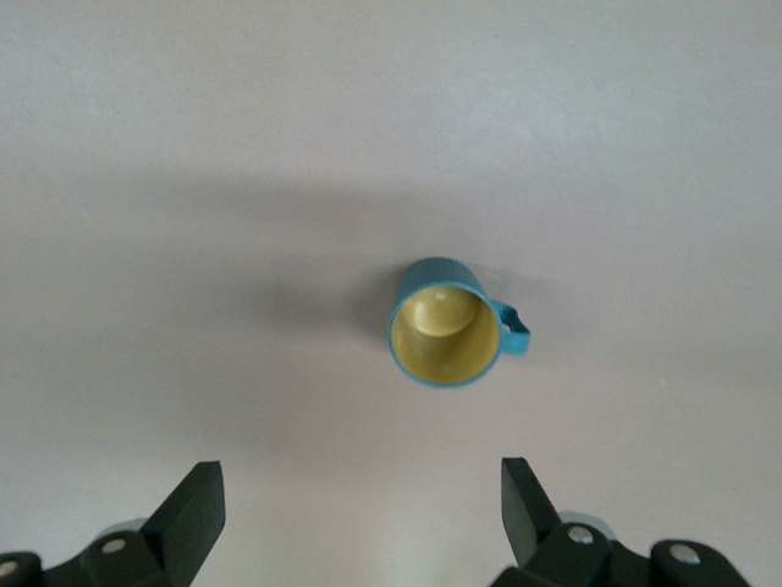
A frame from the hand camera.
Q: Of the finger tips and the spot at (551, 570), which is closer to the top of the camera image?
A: the finger tips
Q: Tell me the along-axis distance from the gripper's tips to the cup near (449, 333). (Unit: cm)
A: 24.9
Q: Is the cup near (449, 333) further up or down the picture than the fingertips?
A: up
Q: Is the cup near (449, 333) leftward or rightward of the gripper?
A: right
